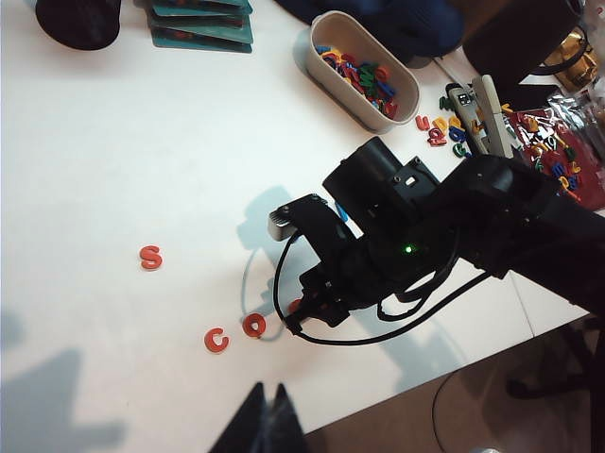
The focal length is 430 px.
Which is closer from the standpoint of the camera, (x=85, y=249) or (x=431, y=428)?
(x=85, y=249)

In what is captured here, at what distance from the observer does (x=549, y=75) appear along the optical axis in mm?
925

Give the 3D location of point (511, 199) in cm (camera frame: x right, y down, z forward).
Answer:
(12.2, -1.7, 26.2)

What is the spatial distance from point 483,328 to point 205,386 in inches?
15.60

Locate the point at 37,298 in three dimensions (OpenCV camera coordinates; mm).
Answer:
(-244, 64, 386)

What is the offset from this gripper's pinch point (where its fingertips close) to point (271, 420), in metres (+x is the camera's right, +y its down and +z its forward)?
(0.001, 0.005, 0.001)

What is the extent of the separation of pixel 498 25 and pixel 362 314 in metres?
0.571

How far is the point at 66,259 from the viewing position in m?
0.407

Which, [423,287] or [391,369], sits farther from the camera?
[391,369]

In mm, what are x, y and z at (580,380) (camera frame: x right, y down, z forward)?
(966, 549, 1538)

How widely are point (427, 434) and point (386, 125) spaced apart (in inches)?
44.89

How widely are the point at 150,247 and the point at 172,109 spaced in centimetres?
17.2

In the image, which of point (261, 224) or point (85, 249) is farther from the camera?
point (261, 224)

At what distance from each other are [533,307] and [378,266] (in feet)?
1.449

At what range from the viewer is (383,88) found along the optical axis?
65.5 cm

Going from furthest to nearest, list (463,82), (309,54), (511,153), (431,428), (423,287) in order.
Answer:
(431,428) > (463,82) > (511,153) > (309,54) > (423,287)

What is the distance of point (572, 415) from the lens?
1680mm

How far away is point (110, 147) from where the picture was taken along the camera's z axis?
1.505 feet

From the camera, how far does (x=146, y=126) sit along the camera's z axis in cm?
48.5

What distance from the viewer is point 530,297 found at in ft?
2.214

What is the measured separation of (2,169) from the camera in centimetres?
40.6

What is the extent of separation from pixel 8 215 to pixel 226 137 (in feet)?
0.787

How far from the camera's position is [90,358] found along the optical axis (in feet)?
1.278

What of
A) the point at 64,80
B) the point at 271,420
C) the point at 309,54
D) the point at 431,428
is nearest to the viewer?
the point at 271,420

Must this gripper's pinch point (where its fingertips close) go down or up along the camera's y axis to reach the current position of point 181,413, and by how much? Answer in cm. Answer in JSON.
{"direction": "down", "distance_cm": 13.9}

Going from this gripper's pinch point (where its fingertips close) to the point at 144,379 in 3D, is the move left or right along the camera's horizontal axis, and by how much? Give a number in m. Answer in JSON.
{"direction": "left", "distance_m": 0.146}

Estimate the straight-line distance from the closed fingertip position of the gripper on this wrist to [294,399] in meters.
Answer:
0.394
